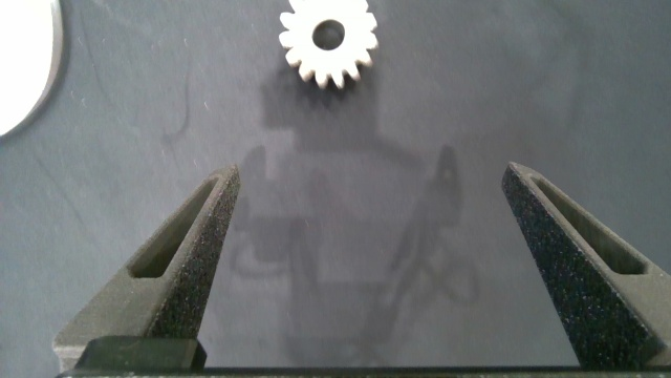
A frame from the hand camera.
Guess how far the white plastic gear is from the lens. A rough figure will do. 147mm
